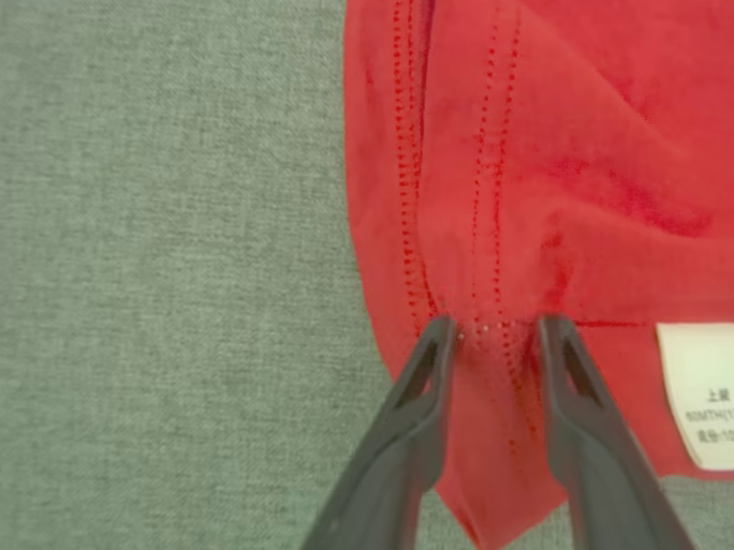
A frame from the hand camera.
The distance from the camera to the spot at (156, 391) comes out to 12.7cm.
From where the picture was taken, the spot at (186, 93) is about 13.8cm away.
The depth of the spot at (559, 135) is 11.8cm.
